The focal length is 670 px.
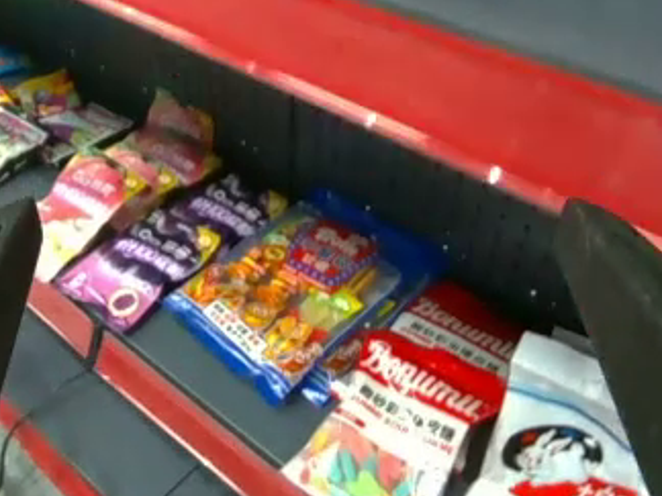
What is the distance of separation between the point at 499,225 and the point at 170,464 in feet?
2.00

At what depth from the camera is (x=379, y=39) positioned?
25.7cm

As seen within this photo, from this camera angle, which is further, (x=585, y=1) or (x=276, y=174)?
(x=276, y=174)

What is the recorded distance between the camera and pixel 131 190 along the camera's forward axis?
746 millimetres

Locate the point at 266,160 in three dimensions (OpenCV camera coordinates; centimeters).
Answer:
(-7.8, -10.6, 82.0)

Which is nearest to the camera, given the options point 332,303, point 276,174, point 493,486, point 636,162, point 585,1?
point 636,162

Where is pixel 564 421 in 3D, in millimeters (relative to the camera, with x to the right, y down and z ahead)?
(181, 137, 556)

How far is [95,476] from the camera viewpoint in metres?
0.96

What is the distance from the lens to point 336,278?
668 mm

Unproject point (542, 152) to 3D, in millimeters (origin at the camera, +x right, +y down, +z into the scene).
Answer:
(69, -32, 233)

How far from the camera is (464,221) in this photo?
2.246 ft

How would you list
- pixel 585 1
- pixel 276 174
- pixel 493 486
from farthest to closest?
pixel 276 174 → pixel 493 486 → pixel 585 1

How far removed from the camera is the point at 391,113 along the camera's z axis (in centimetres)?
26.0

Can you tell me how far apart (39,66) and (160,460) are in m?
0.65

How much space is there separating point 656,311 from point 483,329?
1.884 feet

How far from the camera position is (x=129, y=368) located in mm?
630

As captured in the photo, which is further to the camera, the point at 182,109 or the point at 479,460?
the point at 182,109

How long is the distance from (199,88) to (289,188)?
6.72 inches

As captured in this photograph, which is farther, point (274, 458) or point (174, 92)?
point (174, 92)

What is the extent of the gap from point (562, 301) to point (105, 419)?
27.70 inches

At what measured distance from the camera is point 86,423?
1.01 m

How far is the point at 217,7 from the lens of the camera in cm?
29.3

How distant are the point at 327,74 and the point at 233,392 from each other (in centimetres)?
39.8
